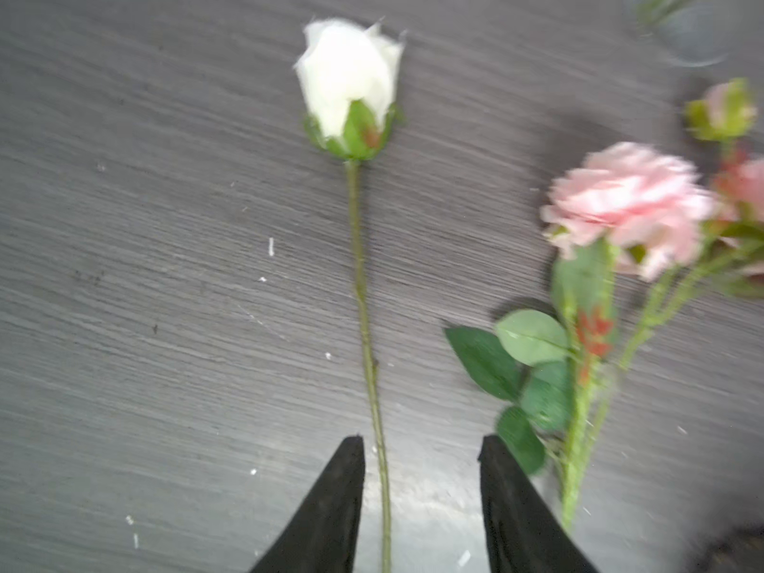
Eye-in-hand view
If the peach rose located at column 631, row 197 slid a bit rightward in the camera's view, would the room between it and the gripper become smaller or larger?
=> Larger.
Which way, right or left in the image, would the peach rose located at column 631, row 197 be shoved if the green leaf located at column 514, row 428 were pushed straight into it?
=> Right.
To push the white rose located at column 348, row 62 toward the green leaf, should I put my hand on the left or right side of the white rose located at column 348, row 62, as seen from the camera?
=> Left.
